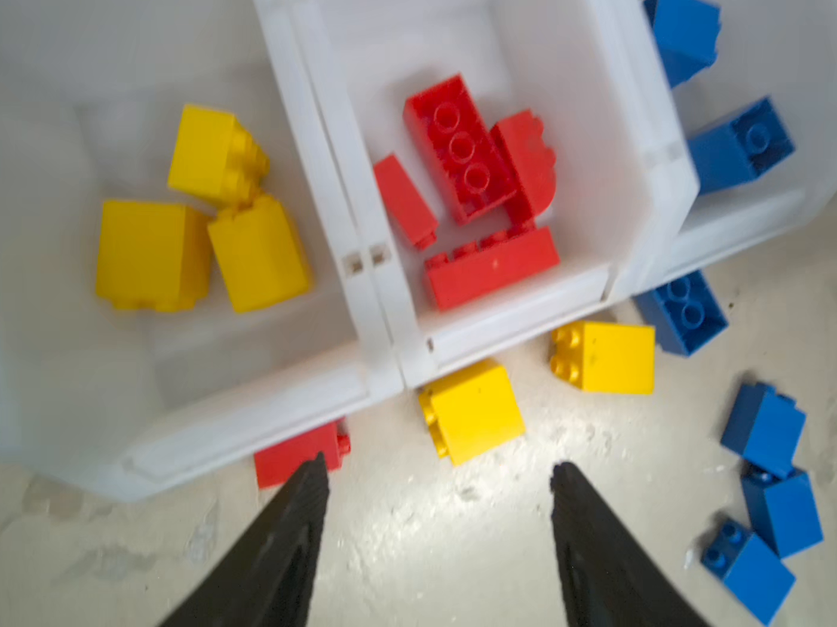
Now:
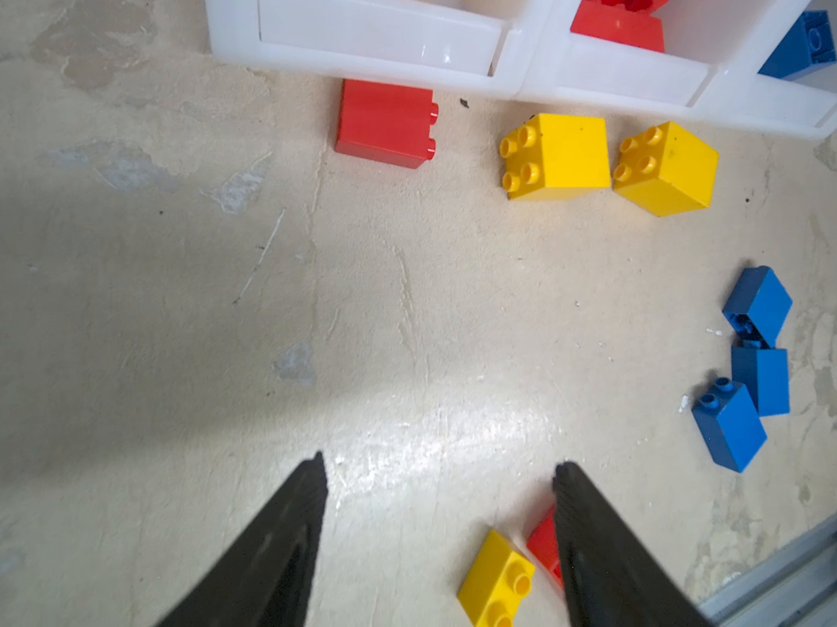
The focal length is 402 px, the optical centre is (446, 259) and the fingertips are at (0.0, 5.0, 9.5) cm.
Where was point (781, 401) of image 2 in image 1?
[808, 533]
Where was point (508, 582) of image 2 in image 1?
out of view
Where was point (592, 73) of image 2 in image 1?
[472, 339]
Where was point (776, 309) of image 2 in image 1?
[785, 431]
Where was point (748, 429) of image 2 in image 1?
[768, 577]
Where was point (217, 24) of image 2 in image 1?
[116, 496]
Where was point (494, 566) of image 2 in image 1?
out of view
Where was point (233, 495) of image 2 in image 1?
out of view
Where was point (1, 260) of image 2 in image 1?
out of view
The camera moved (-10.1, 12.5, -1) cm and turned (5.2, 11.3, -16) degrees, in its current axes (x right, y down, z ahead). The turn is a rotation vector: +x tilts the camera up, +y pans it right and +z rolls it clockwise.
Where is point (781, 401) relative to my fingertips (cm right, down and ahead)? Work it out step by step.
Match in image 1: (808, 533)
Lens distortion: small
Corrected for the turn = (808, 533) rotated by (-5.2, -11.3, 16) degrees = (621, 626)
Parallax in y = 626 - 401 = 225 px
Pixels from centre = 626 - 259 = 367 px
Depth = (focal length × move down - pixels from centre × move ahead) / parallax = (402 × 12.5 - 367 × (-1)) / 225 = (5025 - (-367)) / 225 = 5392 / 225 = 24.0 cm
Right of the camera ≈ 20.1 cm
Down from the camera ≈ 8.0 cm
Offset = (right, down, depth) - fingertips = (20.1, 8.0, 24.0) - (0.0, 5.0, 9.5) = (20.1, 3.0, 14.5) cm
Between the fingers? no
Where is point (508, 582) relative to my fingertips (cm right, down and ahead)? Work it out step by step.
Match in image 1: out of view, so can't triangulate
Depth by eye ≈ 17.1 cm
Right of the camera ≈ 2.6 cm
Down from the camera ≈ 12.9 cm
Offset = (right, down, depth) - fingertips = (2.6, 12.9, 17.1) - (0.0, 5.0, 9.5) = (2.6, 7.9, 7.6) cm
Between the fingers? no
